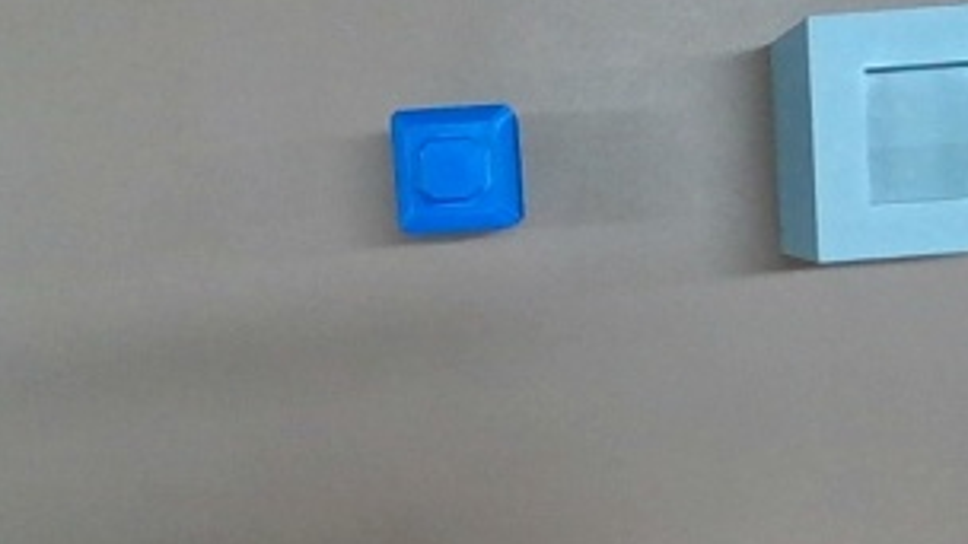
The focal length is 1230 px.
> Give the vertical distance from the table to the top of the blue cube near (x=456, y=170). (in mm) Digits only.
83
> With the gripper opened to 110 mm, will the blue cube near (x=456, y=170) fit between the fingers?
Yes.
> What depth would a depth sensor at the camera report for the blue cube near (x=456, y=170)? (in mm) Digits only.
445
